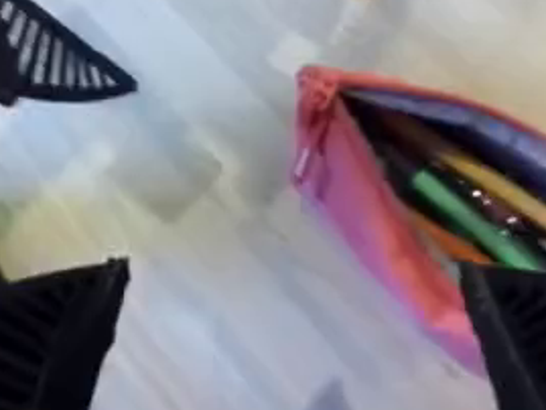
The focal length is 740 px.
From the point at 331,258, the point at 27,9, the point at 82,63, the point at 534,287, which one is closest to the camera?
the point at 534,287

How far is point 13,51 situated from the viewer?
0.30m

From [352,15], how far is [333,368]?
0.22m

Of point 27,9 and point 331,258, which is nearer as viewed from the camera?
point 27,9

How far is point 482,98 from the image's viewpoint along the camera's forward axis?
16.71 inches

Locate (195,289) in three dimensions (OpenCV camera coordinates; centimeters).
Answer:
(-4.6, 5.0, 44.0)

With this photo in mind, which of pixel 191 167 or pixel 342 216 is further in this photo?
pixel 191 167

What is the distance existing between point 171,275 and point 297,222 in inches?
3.26

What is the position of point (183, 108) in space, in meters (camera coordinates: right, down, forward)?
(-0.057, -0.062, 0.479)

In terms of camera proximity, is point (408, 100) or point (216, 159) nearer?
point (408, 100)

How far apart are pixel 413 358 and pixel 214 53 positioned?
231mm

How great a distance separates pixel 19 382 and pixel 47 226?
0.36m

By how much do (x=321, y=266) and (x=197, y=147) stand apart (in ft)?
0.37

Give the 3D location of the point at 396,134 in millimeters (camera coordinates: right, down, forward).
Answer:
(62, -35, 371)

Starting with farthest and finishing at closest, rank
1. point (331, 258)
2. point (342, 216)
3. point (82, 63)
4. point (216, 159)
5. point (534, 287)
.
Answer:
point (216, 159) > point (331, 258) > point (342, 216) > point (82, 63) > point (534, 287)

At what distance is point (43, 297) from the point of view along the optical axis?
6.42 inches

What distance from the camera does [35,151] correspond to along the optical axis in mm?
502

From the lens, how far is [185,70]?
1.597 feet

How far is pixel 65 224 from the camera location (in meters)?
0.48

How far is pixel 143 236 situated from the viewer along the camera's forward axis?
46.1cm

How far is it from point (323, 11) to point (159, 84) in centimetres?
11.7

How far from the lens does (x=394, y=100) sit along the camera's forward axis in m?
0.34

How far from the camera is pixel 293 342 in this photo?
1.360 ft
